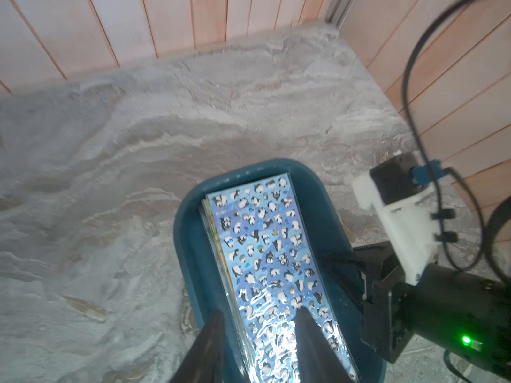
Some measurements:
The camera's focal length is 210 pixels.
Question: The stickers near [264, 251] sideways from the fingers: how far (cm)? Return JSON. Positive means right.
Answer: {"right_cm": 0.4}

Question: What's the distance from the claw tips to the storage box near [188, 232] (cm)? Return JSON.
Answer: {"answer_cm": 14.2}

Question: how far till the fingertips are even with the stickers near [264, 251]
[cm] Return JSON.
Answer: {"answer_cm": 11.3}

